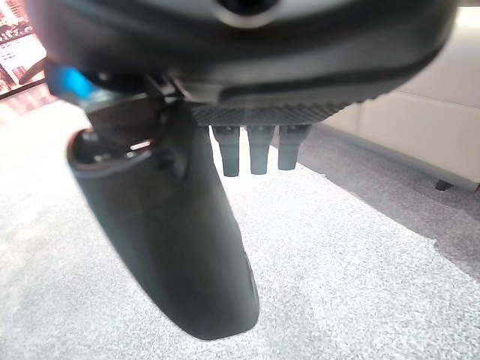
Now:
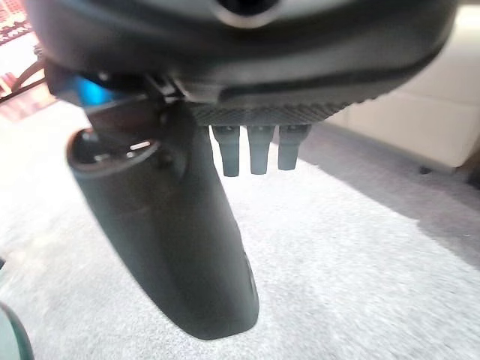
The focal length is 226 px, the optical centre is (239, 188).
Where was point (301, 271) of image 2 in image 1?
[300, 289]
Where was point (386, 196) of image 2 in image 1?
[399, 211]
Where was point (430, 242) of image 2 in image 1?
[450, 266]
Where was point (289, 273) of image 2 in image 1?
[287, 290]
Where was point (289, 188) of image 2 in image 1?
[292, 196]
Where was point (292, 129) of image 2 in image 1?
on the gripper
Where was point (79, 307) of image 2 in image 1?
[52, 309]
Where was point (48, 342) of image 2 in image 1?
[13, 345]
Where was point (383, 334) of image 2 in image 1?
out of view
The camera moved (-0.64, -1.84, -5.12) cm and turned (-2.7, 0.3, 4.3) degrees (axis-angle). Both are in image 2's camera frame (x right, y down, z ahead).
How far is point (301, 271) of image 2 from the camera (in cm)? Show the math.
In image 1: (300, 289)
Lens distortion: small
Without the rotation = (300, 289) rotated by (2.7, -0.3, -4.3) degrees = (304, 272)
Shift in x = 304 - 301 = 3 px, too small to triangulate
Estimated depth: about 49.9 cm
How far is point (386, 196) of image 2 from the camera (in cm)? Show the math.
In image 1: (399, 211)
Lens distortion: small
Without the rotation = (399, 211) rotated by (2.7, -0.3, -4.3) degrees = (398, 188)
Shift in x = 398 - 386 = 12 px
Pixels from centre = 398 - 239 = 159 px
Depth = (focal length * move right - pixels from centre * move ahead) / shift = (226 * (-0.64) - 159 * (-5.12)) / 12 = (-144.64 - (-814.08)) / 12 = 669.44 / 12 = 55.8 cm
